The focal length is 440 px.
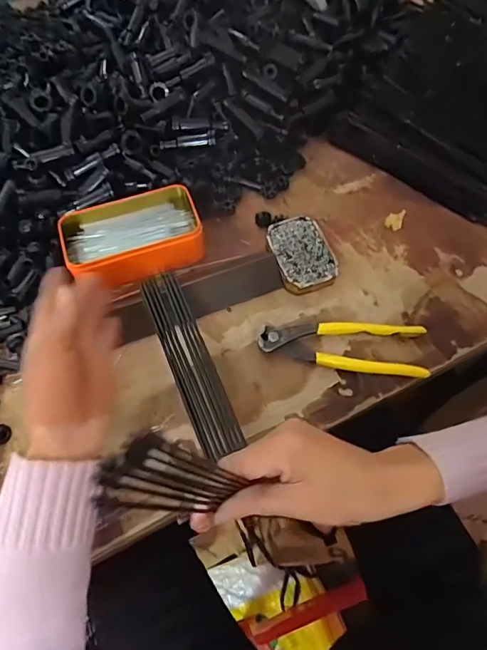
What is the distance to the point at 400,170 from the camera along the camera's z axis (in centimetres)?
54.3

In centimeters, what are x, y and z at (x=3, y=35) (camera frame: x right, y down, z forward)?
(-32.9, -39.6, 60.0)

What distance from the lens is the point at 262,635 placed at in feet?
2.815

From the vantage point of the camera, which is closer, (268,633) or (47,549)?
(47,549)

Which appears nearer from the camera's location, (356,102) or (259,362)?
(259,362)

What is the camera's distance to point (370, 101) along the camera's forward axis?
0.550 metres

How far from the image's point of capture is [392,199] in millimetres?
521

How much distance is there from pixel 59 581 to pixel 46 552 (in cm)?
2.3

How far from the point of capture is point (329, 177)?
54.3 centimetres

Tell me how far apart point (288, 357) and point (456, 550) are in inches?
11.62

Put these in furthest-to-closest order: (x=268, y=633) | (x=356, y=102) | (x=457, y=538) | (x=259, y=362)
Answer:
(x=268, y=633), (x=356, y=102), (x=457, y=538), (x=259, y=362)

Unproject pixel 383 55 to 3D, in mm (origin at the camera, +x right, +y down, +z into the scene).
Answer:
(193, -372, 606)

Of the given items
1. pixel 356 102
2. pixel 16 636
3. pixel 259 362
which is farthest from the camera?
pixel 356 102

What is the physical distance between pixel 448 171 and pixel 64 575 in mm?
555

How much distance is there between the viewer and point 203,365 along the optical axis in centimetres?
39.7

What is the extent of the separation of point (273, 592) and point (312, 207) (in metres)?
0.857

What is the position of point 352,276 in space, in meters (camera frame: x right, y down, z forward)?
(0.120, -0.054, 0.483)

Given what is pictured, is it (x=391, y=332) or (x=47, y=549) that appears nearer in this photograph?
(x=47, y=549)

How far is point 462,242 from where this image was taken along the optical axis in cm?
49.1

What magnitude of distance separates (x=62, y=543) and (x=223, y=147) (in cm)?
43.8

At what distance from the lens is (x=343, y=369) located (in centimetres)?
43.1

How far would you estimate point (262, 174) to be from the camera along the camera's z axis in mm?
531

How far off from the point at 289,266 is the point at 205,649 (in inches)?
15.52
